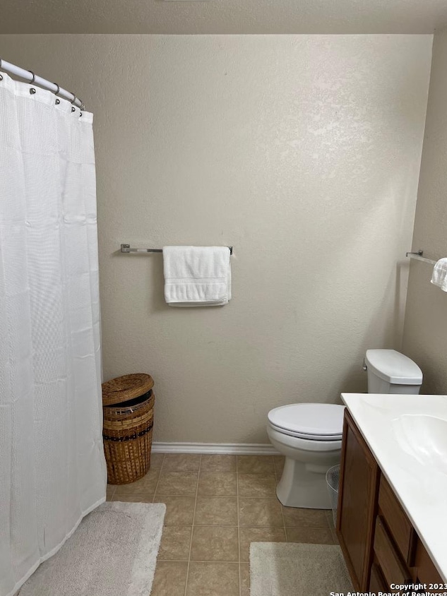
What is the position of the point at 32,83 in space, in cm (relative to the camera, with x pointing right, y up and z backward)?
(-67, 75, -159)

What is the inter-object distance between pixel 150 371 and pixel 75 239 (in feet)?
3.42

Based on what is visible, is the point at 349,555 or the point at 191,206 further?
the point at 191,206

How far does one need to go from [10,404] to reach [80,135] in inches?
44.4

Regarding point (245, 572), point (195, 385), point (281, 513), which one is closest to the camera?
point (245, 572)

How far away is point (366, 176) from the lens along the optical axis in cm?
242

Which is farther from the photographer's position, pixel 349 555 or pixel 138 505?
pixel 138 505

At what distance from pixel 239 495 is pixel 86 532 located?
76 cm

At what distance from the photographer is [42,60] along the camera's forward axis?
7.67ft

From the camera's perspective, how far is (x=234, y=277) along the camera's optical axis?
8.32ft

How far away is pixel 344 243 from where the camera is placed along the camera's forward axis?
2.49 m

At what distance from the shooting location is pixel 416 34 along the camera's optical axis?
7.41 feet

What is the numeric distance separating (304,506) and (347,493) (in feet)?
2.04

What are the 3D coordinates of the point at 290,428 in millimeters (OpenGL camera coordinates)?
(316, -616, -2146)

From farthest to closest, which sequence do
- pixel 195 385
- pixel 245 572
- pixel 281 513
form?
pixel 195 385
pixel 281 513
pixel 245 572

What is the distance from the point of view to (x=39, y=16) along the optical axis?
2097mm

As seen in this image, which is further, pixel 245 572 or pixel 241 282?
pixel 241 282

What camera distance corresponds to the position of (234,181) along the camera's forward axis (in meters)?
2.44

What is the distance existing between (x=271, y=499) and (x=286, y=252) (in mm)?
1300

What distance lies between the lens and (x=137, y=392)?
2.39m

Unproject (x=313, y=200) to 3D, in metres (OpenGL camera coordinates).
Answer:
(0.48, 0.52, -2.45)

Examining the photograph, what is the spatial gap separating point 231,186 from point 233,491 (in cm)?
162

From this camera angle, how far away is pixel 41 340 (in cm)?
168
